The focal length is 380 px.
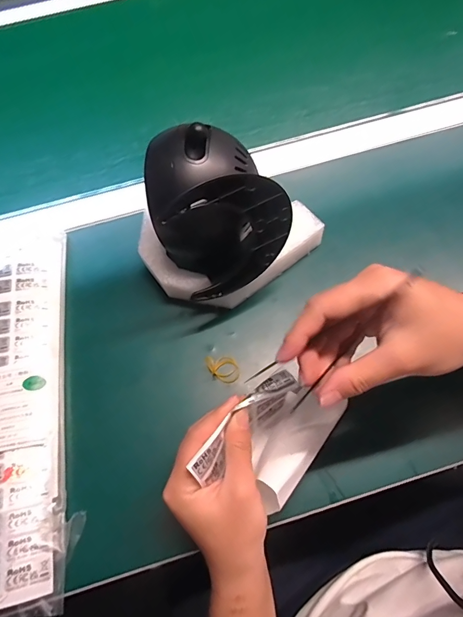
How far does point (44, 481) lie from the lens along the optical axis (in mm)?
325

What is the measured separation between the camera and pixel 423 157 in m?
0.454

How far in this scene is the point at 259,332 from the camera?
1.273 feet

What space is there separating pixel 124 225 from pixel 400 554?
0.456m

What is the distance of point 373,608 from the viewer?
13.13 inches

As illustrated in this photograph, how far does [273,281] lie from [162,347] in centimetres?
13.4

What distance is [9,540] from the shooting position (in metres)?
0.302

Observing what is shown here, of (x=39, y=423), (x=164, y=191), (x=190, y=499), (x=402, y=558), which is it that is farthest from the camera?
(x=402, y=558)

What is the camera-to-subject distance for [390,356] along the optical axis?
0.726 ft

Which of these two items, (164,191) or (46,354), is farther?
(46,354)

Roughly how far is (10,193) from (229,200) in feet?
3.508

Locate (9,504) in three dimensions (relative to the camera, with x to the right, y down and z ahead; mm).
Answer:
(-179, 158, 311)

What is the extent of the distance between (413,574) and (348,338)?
0.838 ft

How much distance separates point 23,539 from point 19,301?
8.26 inches

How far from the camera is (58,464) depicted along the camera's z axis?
0.339 m

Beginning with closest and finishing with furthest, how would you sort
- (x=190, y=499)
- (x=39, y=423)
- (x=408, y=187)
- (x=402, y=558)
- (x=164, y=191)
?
(x=190, y=499), (x=164, y=191), (x=39, y=423), (x=402, y=558), (x=408, y=187)

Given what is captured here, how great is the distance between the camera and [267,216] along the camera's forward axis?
0.998 ft

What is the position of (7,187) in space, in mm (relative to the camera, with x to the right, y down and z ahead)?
(-637, -345, 1085)

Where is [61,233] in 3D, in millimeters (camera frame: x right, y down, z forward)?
(-194, -86, 436)

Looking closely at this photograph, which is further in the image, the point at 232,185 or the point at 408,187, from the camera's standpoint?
the point at 408,187

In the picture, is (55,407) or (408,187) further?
(408,187)

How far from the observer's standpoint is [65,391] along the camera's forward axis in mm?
368

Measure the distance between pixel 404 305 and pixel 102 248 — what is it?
1.069 feet
